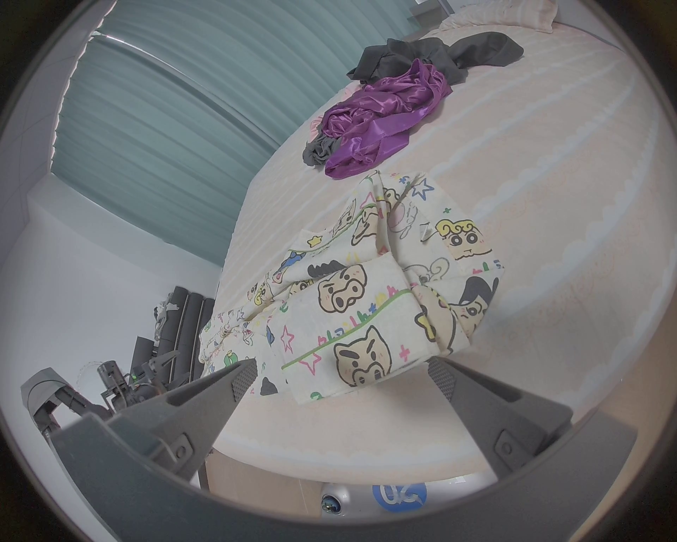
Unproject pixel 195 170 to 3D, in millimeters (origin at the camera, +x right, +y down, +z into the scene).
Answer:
(-1266, -903, 1237)

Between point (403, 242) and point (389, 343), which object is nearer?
point (389, 343)

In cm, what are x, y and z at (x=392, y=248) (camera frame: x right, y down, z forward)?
(5.4, -2.3, 17.4)

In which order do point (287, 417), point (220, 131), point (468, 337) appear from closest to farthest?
point (468, 337) → point (287, 417) → point (220, 131)

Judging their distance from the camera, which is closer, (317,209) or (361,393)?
(361,393)

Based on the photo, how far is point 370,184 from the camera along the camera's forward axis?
16.4cm

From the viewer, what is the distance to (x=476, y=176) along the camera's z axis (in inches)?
5.43

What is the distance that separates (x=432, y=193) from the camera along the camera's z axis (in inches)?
6.54

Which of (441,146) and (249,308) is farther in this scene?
(249,308)

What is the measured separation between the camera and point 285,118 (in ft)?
3.716

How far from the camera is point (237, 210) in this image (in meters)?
1.673

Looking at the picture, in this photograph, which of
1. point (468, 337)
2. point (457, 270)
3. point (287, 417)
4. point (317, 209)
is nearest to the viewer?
point (468, 337)

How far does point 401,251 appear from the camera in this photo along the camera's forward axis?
165 millimetres

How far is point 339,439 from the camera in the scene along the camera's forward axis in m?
0.122

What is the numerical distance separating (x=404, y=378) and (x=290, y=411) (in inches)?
5.30

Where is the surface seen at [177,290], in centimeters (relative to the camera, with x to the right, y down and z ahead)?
(-167.7, 19.6, 152.2)

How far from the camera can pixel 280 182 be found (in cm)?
55.3

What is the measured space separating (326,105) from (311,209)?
0.931 metres

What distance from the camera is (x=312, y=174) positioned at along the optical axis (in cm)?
39.2

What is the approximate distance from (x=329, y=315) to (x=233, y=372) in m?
0.086

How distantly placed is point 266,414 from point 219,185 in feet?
6.174

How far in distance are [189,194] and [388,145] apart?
1.970 meters

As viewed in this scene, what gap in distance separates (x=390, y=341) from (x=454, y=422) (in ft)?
0.235
